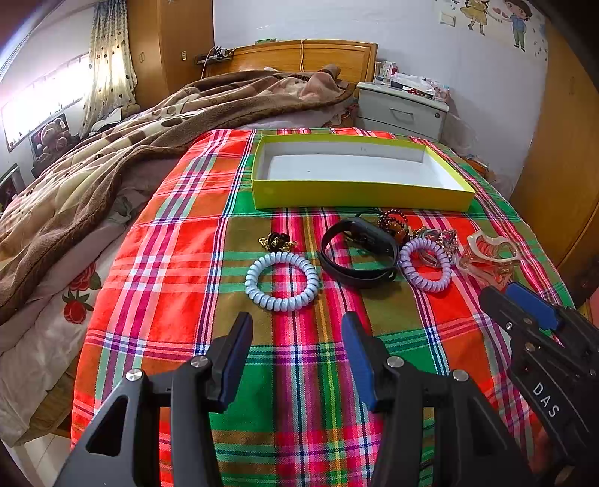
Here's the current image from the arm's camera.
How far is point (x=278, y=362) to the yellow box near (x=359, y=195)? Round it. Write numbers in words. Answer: seven inches
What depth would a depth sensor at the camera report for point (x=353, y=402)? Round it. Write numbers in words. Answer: five inches
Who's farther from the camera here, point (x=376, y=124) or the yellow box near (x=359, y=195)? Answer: point (x=376, y=124)
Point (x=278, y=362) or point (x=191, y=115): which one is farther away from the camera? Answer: point (x=191, y=115)
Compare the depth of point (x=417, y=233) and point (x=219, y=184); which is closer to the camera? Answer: point (x=417, y=233)
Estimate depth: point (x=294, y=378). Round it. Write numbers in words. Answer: five inches
